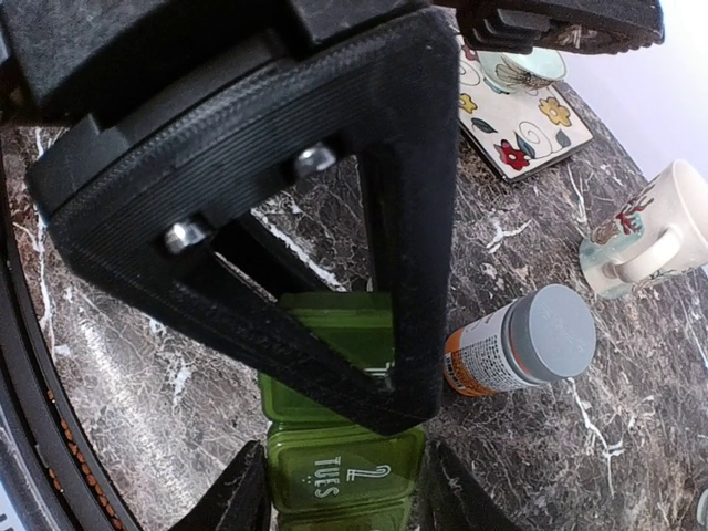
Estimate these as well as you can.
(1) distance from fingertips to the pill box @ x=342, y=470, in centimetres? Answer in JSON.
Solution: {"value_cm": 0.6}
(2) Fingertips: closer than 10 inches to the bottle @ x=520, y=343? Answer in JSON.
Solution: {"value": true}
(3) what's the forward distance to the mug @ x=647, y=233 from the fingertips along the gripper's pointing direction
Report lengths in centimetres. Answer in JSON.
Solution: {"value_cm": 16.9}
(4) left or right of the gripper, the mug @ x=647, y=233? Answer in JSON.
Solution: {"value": "right"}
